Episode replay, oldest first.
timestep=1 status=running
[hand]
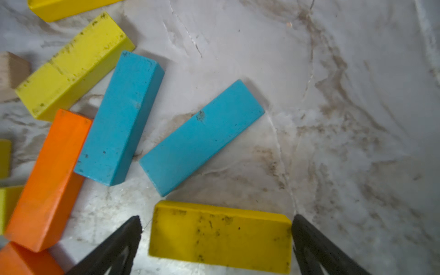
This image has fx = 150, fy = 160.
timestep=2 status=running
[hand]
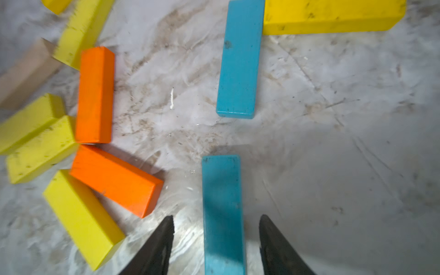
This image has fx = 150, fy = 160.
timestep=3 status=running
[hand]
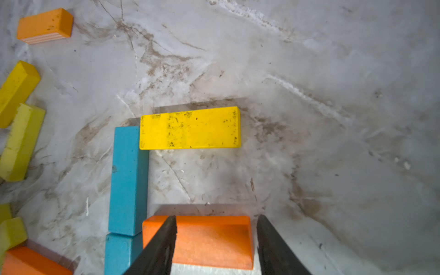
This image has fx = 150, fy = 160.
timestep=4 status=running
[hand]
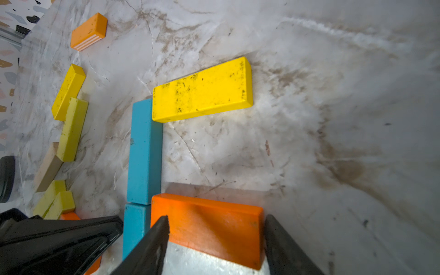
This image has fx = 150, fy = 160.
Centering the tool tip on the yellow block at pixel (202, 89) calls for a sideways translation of 1.2 centimetres to the left.
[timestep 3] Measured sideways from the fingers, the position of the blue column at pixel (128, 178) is 7.9 centimetres to the left.
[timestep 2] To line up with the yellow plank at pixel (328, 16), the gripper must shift right.
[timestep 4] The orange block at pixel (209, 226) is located 0.8 centimetres from the end effector's fingertips.
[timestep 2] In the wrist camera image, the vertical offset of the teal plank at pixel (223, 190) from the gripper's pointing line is 0.4 centimetres up.
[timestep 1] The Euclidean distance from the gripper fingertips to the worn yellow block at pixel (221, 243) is 1.0 centimetres.
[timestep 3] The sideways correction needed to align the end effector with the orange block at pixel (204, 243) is 1.0 centimetres to the left.
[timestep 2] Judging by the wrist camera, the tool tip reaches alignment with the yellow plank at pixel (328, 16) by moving up.
